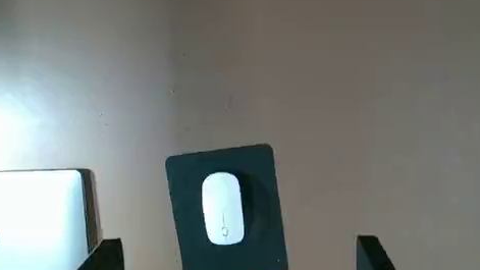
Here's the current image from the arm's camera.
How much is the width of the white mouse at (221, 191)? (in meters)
0.060 metres
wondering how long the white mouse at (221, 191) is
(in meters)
0.114 metres
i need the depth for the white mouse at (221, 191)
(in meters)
0.584 metres
